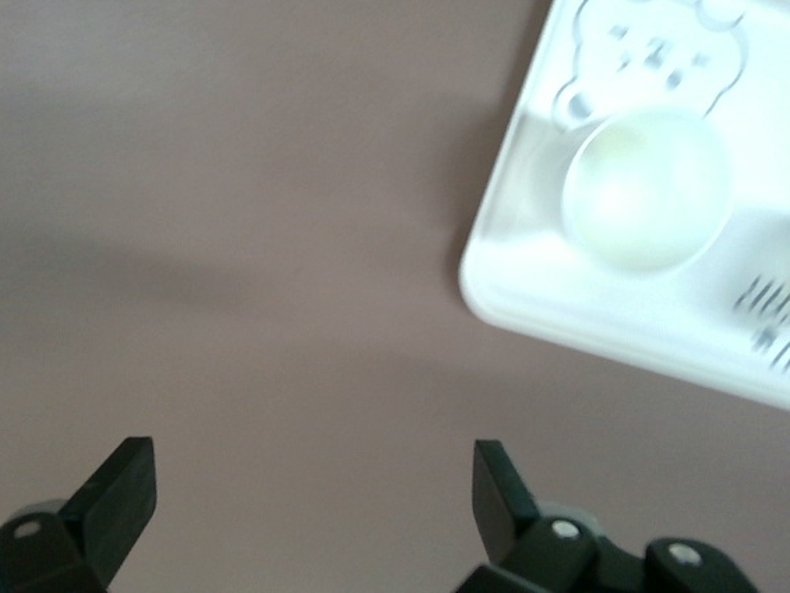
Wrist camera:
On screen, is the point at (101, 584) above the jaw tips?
No.
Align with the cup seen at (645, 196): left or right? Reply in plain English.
Aligning the TCP with the cup seen at (645, 196) requires a shift to the right.
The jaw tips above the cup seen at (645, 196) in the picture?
No.
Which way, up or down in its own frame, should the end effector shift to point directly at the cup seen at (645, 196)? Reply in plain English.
In the gripper frame, the vertical direction toward the cup seen at (645, 196) is up.
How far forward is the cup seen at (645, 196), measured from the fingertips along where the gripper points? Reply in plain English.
The gripper's remaining advance to be level with the cup seen at (645, 196) is 0.158 meters.
